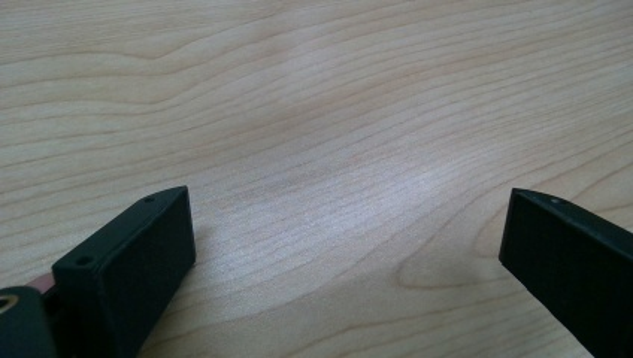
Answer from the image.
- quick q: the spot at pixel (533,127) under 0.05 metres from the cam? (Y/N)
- N.
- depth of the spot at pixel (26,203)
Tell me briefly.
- Maybe 0.101 metres.
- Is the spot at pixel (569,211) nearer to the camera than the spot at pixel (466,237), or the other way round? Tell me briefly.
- the spot at pixel (569,211)
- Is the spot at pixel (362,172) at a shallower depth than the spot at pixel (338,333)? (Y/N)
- N.
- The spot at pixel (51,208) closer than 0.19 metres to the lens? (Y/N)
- Y.
